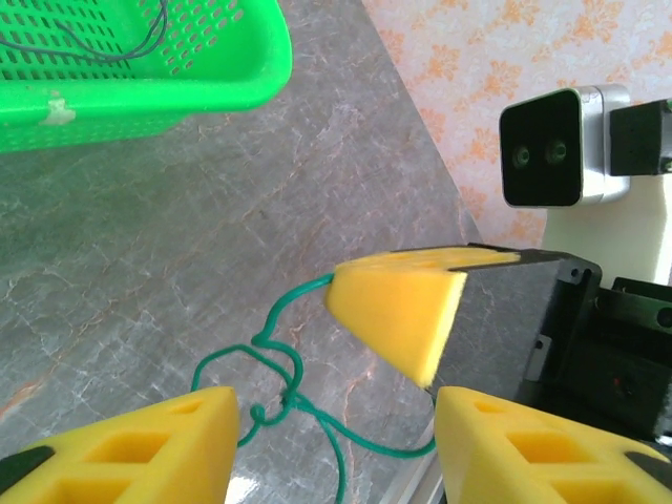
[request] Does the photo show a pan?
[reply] No
[request] Give the depth of the spot at pixel (372, 89) relative to the camera.
[reply] 20.0 inches
[request] Point to the table, then give the depth in inches. Write "missing" for anything that's not in the picture.
[reply] (189, 221), 10.6 inches
